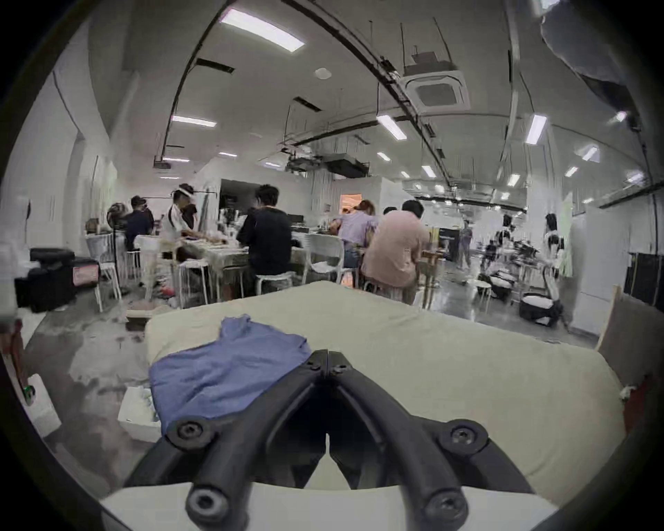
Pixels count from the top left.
- Figure out whether the spot at pixel (381,356) or the spot at pixel (393,324) is nearer the camera.
A: the spot at pixel (381,356)
B: the spot at pixel (393,324)
- A
- Tell me how far into the scene the spot at pixel (435,318) sits, measured from the camera.
A: 134.2 cm
B: 83.5 cm
- B
- Depth-wise, which is further back, the spot at pixel (466,358) or the spot at pixel (359,403)?
A: the spot at pixel (466,358)
B: the spot at pixel (359,403)
- A
